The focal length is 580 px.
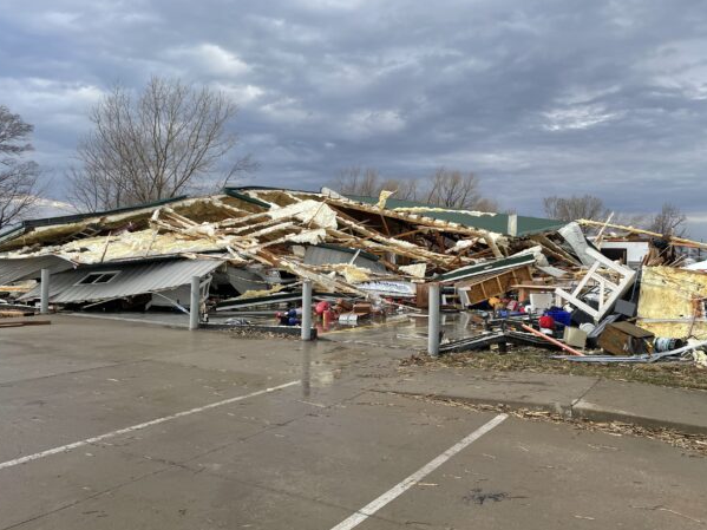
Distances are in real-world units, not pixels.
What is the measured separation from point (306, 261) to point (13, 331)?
29.1 feet

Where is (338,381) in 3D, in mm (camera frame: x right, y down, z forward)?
(-214, 1629, 8153)

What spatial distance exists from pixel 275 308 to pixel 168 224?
5.95 m

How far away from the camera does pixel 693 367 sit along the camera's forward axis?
28.5 ft

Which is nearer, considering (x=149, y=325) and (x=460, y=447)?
(x=460, y=447)

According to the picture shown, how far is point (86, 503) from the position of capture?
4.10 m

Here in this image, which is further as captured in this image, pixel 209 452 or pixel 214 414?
pixel 214 414

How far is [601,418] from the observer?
623cm

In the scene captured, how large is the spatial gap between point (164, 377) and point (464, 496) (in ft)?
17.6

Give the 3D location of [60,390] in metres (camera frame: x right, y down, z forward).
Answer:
(-3.71, 1.58, 7.42)

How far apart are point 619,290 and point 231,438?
892cm

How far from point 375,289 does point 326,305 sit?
10.8 ft

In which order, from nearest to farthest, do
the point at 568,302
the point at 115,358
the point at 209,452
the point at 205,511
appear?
the point at 205,511
the point at 209,452
the point at 115,358
the point at 568,302

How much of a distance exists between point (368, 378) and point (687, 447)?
13.5 ft

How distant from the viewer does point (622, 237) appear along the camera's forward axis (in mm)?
31711

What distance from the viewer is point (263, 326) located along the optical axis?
13227 mm

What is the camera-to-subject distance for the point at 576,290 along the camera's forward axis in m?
12.3

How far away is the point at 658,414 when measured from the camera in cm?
614

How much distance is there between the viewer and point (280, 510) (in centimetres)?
403

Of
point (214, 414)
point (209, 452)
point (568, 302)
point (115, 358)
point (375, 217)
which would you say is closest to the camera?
point (209, 452)

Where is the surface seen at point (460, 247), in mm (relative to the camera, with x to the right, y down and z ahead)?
(4003, -660, 21734)

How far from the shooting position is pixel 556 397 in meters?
6.90

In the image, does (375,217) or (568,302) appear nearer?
(568,302)
